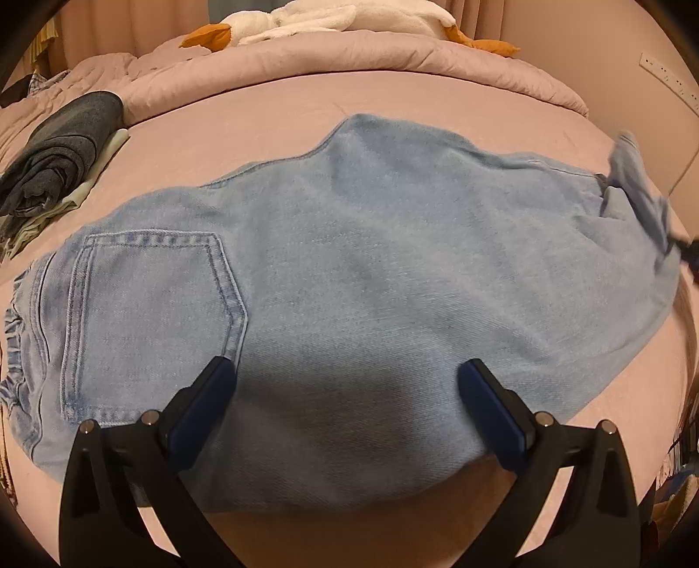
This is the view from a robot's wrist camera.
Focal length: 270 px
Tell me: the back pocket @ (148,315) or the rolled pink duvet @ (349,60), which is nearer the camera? the back pocket
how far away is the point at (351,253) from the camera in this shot ~0.123 m
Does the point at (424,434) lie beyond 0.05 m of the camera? yes
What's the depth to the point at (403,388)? ~0.098 m
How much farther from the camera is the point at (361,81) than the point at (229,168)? ~0.136 m
